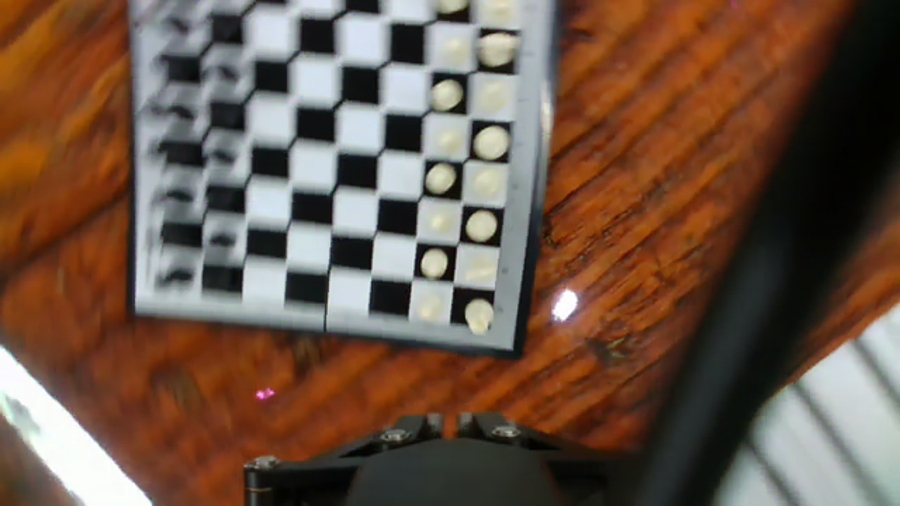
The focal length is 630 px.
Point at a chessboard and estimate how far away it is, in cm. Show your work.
Position in the image: (322, 211)
Edges: (134, 177), (544, 177)
Apparent size = 544 - 134 = 410 px
Physical size ~ 21.9 cm
Depth = focal length * physical size / apparent size = 630 * 21.9 / 410 = 33.7 cm
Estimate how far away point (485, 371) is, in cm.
36.8
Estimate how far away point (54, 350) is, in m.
0.375
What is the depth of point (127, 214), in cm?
36.1
